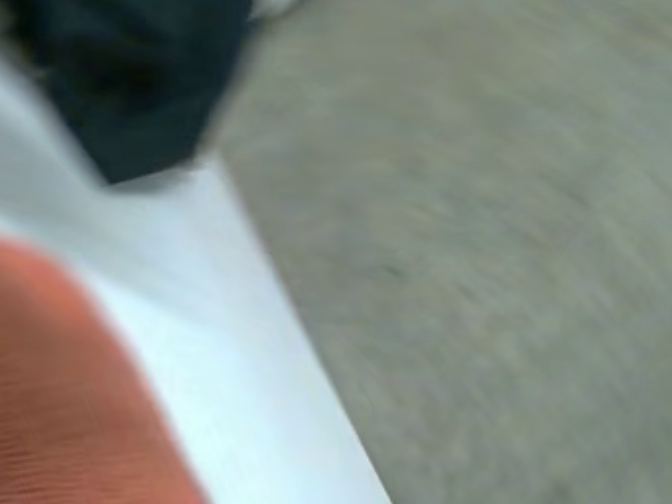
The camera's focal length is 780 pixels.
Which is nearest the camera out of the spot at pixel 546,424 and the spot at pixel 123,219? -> The spot at pixel 123,219 is closer.
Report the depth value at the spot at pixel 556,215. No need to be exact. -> Roughly 0.66 m from the viewpoint.
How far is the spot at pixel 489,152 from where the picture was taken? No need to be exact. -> Around 0.71 m.
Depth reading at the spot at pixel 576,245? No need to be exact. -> 0.64 m from the camera.
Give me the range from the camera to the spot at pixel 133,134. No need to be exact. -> The camera is 0.49 m from the spot at pixel 133,134.
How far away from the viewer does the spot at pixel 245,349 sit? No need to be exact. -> I'd estimate 0.53 m.
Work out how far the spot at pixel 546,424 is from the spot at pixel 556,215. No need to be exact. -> Around 0.17 m, point to point.
